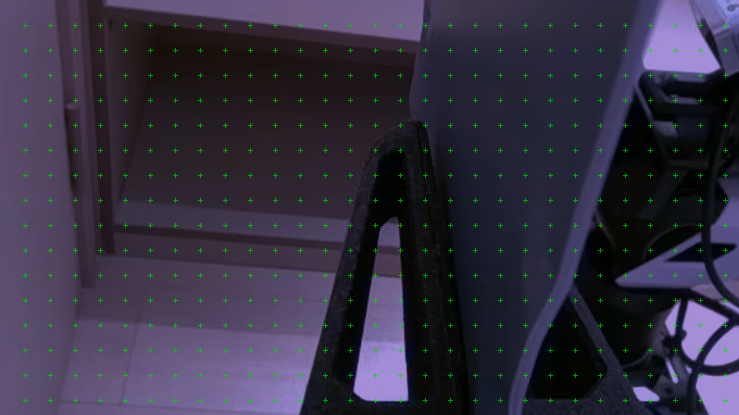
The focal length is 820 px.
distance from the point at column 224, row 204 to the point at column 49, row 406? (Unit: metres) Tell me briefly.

I'd say 0.39m.

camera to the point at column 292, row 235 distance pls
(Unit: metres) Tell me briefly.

It's 1.23m away.

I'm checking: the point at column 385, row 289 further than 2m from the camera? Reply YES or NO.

NO.

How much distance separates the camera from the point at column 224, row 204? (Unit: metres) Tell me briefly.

About 1.24m.

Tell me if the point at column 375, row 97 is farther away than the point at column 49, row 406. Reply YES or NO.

YES.

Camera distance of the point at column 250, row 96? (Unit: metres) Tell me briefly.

Roughly 1.45m from the viewpoint.

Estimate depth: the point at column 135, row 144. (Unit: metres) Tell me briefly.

Around 1.30m.

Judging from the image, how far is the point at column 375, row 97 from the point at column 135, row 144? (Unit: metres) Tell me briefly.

They're about 0.45m apart.

